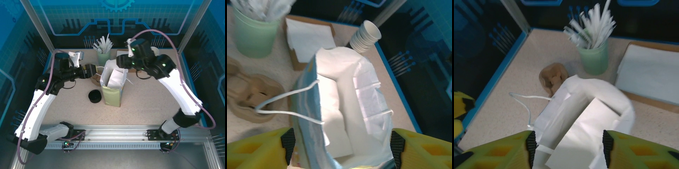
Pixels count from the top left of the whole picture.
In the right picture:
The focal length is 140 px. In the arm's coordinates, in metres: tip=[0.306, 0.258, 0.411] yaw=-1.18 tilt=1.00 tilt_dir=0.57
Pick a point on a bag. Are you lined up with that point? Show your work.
Bag: at (565, 109)
Where the gripper would land if lowered vertically: (595, 153)
Error right in the picture ~ -0.066 m
Error up in the picture ~ 0.101 m
Picture right, in the arm's axes = (cos(yaw), sin(yaw)) = (cos(-1.18), sin(-1.18)) = (0.381, -0.925)
Picture up, in the arm's axes = (-sin(yaw), cos(yaw)) = (0.925, 0.381)
Move = error right * picture right + error up * picture up = -0.066 * (0.381, -0.925) + 0.101 * (0.925, 0.381) = (0.068, 0.100) m
Target = tip + move = (0.306, 0.258) + (0.068, 0.100) = (0.374, 0.358) m
Distance to move = sqrt(0.068**2 + 0.100**2) = 0.121 m
Lined up (within 0.02 m)? 0.121 >= 0.02, so no
